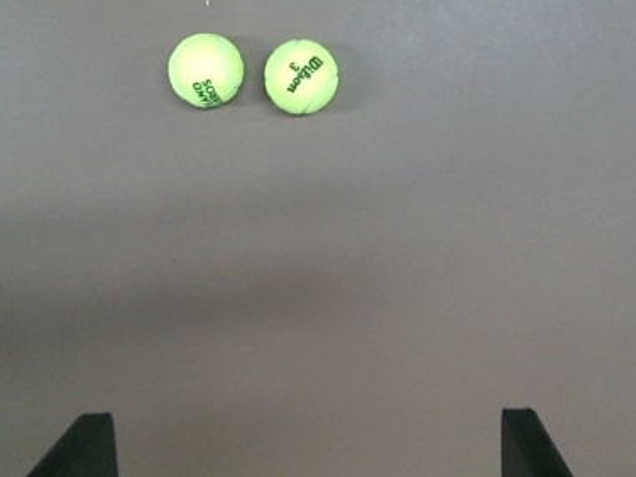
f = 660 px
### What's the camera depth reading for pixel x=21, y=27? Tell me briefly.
It's 0.645 m away.

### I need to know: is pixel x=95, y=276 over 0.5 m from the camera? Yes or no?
Yes.

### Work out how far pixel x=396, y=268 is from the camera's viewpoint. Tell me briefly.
Close to 0.669 m.

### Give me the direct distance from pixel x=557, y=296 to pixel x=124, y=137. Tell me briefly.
Close to 0.467 m.

